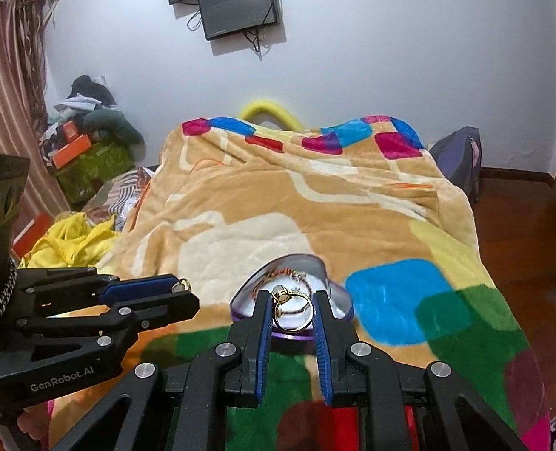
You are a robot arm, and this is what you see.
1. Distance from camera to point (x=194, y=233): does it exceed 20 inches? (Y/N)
N
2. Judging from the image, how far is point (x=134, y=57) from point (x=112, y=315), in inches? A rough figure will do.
The distance is about 71 inches.
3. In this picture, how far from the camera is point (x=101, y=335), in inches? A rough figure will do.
It's about 4 inches away.
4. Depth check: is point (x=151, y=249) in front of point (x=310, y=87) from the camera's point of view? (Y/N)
Y
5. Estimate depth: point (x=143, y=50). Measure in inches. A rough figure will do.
The camera is 48 inches from point (x=143, y=50).
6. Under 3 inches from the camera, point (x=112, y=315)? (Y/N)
N
